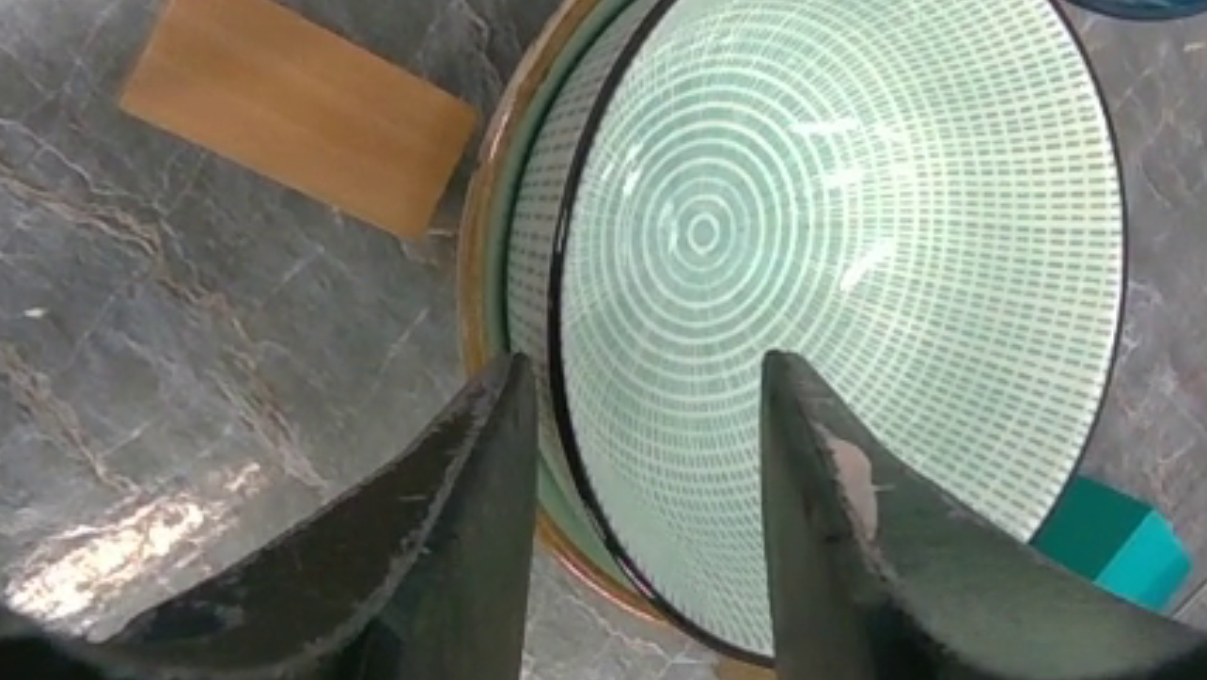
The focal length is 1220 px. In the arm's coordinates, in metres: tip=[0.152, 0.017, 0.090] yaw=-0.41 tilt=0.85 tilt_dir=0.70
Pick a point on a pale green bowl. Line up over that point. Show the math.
Pale green bowl: at (827, 204)
Spot straight below the gripper: (437, 280)
Offset right in the picture: about 0.064 m
Offset up in the picture: about 0.014 m
Picture right, in the arm's axes = (cos(yaw), sin(yaw)) = (cos(-0.41), sin(-0.41)) = (0.917, -0.399)
Picture up, in the arm's axes = (-sin(yaw), cos(yaw)) = (0.399, 0.917)
Move = offset right * picture right + offset up * picture up = 0.064 * (0.917, -0.399) + 0.014 * (0.399, 0.917) = (0.064, -0.013) m
New position = tip + move = (0.152, 0.017) + (0.064, -0.013) = (0.216, 0.004) m
Length of the move = sqrt(0.064^2 + (-0.013)^2) = 0.065 m
Lined up already (within 0.02 m)? 0.065 >= 0.02, so no
